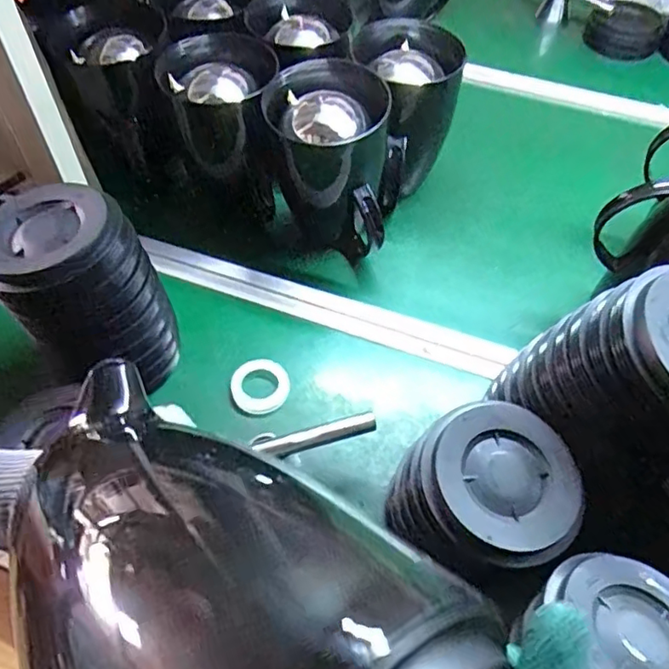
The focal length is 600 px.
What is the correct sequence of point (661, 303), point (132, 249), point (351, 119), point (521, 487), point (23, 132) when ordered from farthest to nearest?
point (23, 132) > point (351, 119) > point (132, 249) > point (521, 487) > point (661, 303)

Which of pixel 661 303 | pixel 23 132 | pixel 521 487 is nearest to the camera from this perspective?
pixel 661 303

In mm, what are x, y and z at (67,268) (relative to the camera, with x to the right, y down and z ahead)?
(-209, -52, 469)

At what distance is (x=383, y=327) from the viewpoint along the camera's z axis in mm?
654

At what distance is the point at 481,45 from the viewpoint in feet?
4.041

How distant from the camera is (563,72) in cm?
112.3

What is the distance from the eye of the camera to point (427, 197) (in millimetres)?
812

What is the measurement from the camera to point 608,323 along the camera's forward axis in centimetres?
42.8

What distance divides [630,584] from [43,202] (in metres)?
0.543

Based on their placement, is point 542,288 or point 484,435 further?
point 542,288

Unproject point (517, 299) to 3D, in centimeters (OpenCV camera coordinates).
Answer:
(22.0, -4.3, 71.0)

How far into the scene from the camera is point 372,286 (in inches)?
27.82

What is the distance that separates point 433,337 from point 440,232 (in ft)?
0.595

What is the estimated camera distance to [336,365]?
2.115 feet

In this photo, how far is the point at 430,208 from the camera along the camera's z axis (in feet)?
2.621

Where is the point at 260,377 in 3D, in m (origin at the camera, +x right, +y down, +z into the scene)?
(-0.075, 0.044, 0.613)

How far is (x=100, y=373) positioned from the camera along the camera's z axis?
0.275 meters

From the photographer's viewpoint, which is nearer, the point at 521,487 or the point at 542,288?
the point at 521,487

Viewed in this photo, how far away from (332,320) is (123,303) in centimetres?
23.3

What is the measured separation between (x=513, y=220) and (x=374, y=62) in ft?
0.911

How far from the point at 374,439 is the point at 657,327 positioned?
11.14 inches

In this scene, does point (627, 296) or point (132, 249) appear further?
point (132, 249)

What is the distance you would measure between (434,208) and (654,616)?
0.546 m
